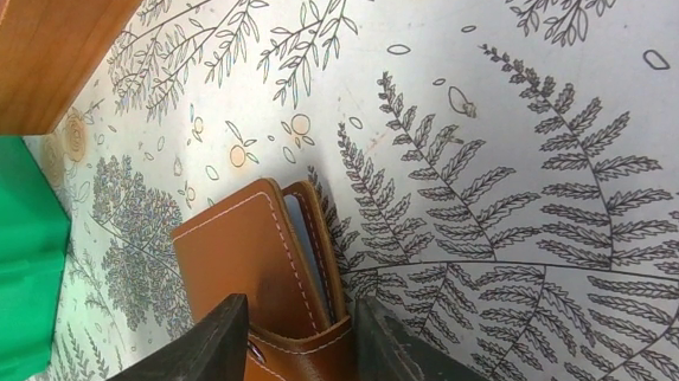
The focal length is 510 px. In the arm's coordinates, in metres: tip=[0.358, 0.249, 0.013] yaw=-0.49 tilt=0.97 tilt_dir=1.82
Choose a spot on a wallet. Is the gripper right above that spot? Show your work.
Wallet: at (254, 249)
Going straight down, the gripper lands at: (303, 306)
Offset right in the picture ~ -0.016 m
Offset up in the picture ~ 0.015 m
Picture right, in the arm's axes = (cos(yaw), sin(yaw)) = (cos(-0.49), sin(-0.49)) = (0.882, -0.471)
Picture up, in the arm's axes = (-sin(yaw), cos(yaw)) = (0.471, 0.882)
Move = offset right * picture right + offset up * picture up = -0.016 * (0.882, -0.471) + 0.015 * (0.471, 0.882) = (-0.007, 0.021) m
Goal = tip + move = (0.358, 0.249) + (-0.007, 0.021) = (0.351, 0.270) m
Length of the move = sqrt((-0.007)**2 + 0.021**2) = 0.022 m
Lined up (within 0.02 m)? 0.022 >= 0.02, so no
